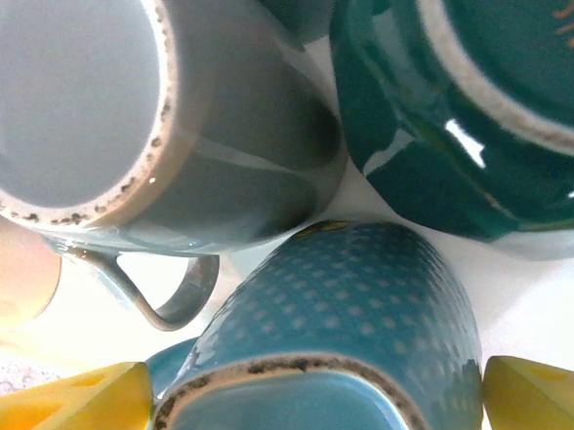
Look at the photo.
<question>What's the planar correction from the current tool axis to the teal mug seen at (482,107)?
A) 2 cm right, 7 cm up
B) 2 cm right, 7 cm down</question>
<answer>A</answer>
